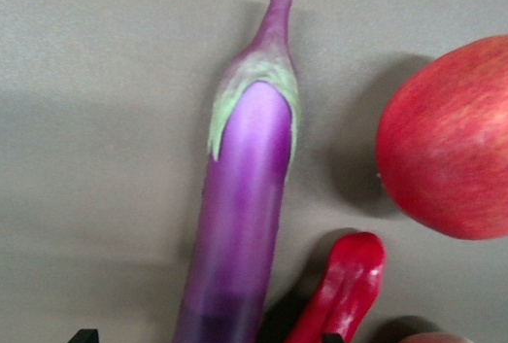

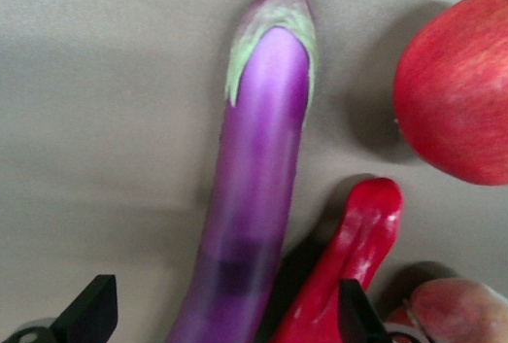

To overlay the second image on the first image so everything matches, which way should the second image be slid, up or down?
Down
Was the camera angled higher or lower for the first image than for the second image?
Higher
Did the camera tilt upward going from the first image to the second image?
No
